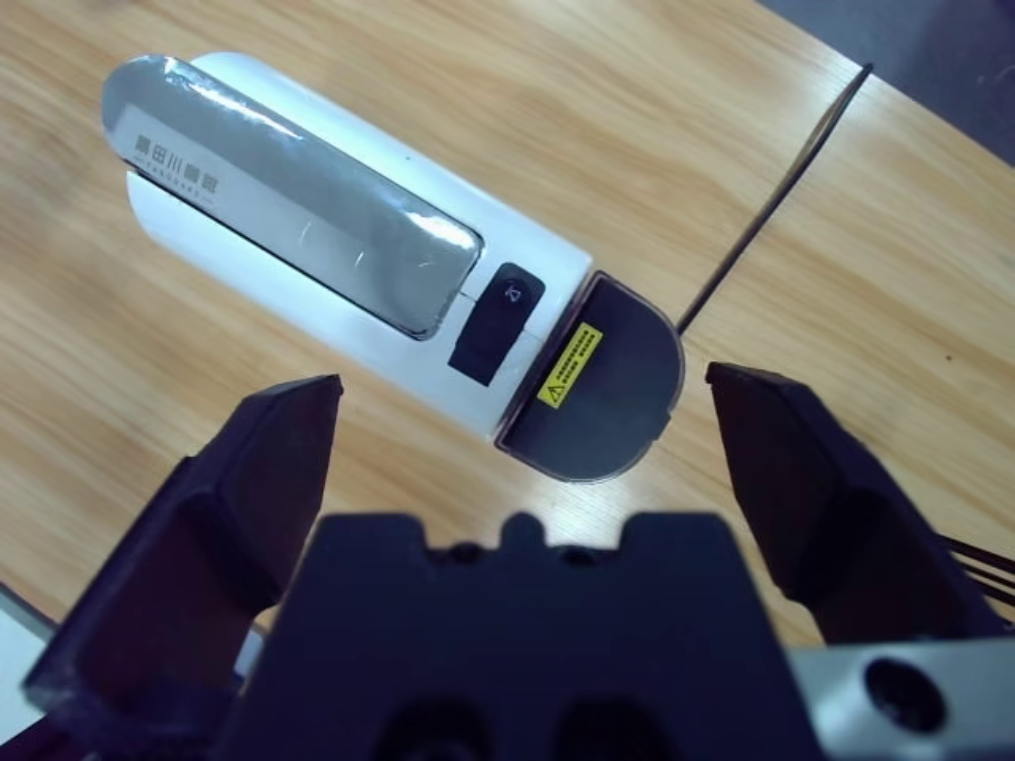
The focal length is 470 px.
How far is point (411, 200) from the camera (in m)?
0.191
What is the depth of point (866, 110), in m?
0.397
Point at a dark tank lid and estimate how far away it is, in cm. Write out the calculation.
Pixel: (605, 381)
Opposite edges: (554, 478), (656, 309)
Apparent span = √((656 − 554)² + (478 − 309)²) = 197 px
Real span ≈ 10.0 cm
Depth = focal length × real span / apparent span = 470 × 10.0 / 197 = 23.9 cm
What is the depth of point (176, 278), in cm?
41.4
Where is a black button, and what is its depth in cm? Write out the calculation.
Pixel: (494, 316)
Opposite edges: (465, 375), (524, 272)
Apparent span = √((524 − 465)² + (375 − 272)²) = 119 px
Real span ≈ 4.8 cm
Depth = focal length × real span / apparent span = 470 × 4.8 / 119 = 19.0 cm
